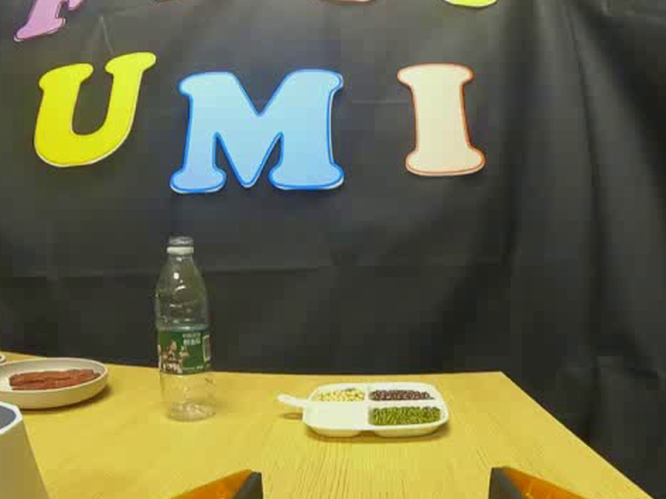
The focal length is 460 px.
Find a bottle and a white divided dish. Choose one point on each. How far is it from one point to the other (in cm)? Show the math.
Bottle: pixel (183, 310), depth: about 47.9 cm
White divided dish: pixel (334, 416), depth: about 47.8 cm
Offset in the image plane: about 21.3 cm
Depth offset = 47.9 - 47.8 = 0.1 cm
Total distance = sqrt(offset in the image plane^2 + depth offset^2) = sqrt(21.3^2 + 0.1^2) = 21.3 cm
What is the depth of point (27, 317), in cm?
81.2
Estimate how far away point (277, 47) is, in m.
0.84
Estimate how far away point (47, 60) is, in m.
0.80
